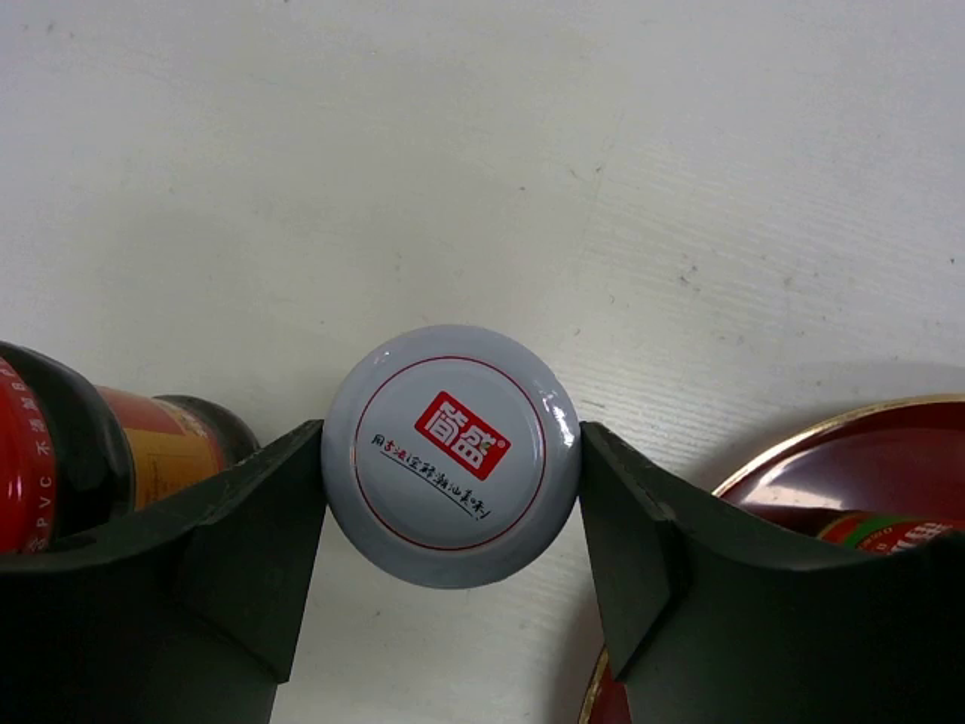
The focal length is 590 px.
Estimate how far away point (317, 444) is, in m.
0.136
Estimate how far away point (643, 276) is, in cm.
24.4
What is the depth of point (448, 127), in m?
0.252
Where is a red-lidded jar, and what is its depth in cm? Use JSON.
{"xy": [92, 453], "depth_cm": 11.5}
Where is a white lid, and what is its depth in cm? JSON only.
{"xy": [450, 438], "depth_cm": 13.0}
